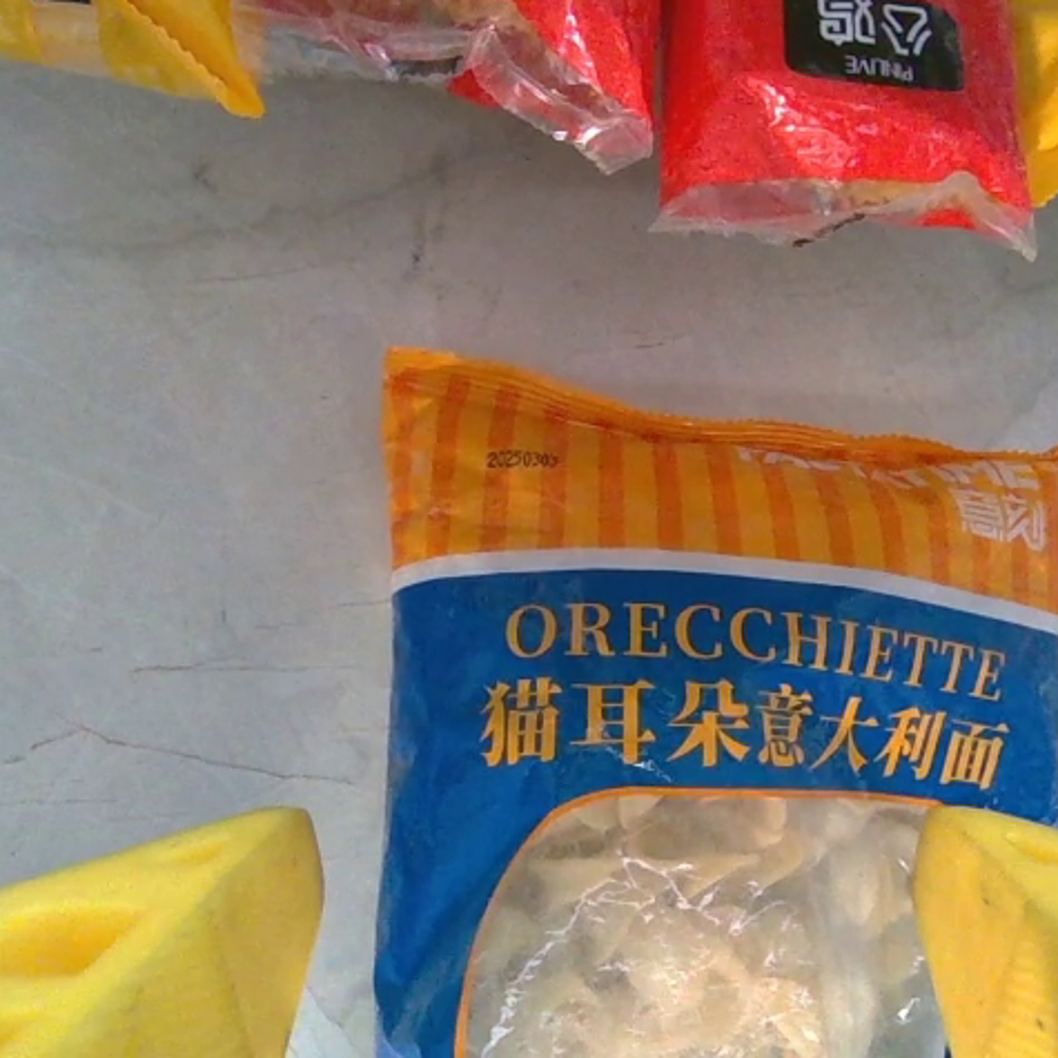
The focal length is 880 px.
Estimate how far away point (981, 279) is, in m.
0.296
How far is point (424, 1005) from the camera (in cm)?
16.0
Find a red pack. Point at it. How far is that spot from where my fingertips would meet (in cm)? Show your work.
Where the fingertips would meet: pixel (618, 857), depth ≈ 9.3 cm
Red pack: pixel (825, 110), depth ≈ 17.5 cm
Forward = object depth − fingertip depth = 17.5 − 9.3 = 8.2 cm
Right of the fingertips ≈ 4.2 cm
Down from the fingertips ≈ -11.9 cm
Straight-line distance = √(forward² + right² + down²) = √(8.2² + 4.2² + (-11.9)²) = 15.0 cm
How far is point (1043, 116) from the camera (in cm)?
20.2
